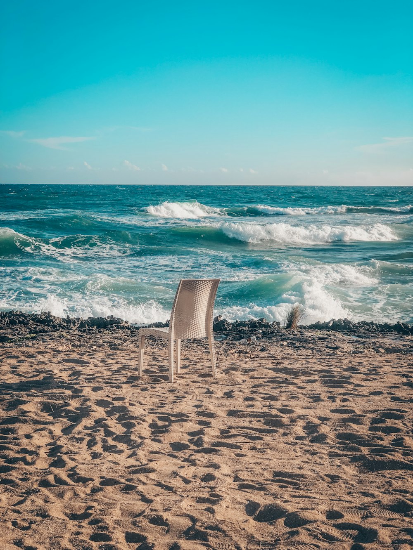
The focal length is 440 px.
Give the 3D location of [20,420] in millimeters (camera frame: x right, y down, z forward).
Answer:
(-1491, 1167, 3537)

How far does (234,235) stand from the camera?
21.8 m

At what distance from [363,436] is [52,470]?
2223mm

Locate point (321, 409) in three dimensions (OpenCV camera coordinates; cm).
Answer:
(101, 118, 387)

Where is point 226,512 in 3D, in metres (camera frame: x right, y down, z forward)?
(0.11, 1.30, 2.41)

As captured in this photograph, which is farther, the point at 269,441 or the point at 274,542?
the point at 269,441

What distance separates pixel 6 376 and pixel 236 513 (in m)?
3.17

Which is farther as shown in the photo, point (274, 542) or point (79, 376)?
point (79, 376)

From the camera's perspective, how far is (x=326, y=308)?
9.02m

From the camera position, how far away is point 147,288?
35.2 feet

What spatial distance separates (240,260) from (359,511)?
1308 centimetres

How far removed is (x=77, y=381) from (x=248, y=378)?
180cm

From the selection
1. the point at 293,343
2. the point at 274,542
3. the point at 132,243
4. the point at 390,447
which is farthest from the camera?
the point at 132,243

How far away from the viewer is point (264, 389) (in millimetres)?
4402

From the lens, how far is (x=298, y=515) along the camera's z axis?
2.37 meters

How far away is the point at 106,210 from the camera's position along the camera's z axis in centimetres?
3173

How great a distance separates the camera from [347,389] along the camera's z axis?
4.36 m

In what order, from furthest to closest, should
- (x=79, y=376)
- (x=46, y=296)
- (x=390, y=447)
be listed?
(x=46, y=296)
(x=79, y=376)
(x=390, y=447)

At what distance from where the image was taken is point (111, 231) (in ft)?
69.3

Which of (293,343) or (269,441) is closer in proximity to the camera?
(269,441)

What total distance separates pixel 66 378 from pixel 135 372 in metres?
0.75

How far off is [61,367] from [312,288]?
248 inches

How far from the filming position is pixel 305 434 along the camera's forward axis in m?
3.38
